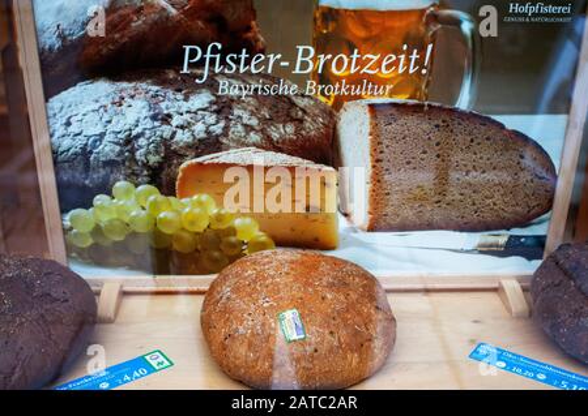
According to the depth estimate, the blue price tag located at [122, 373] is 110.2 centimeters from the camera.
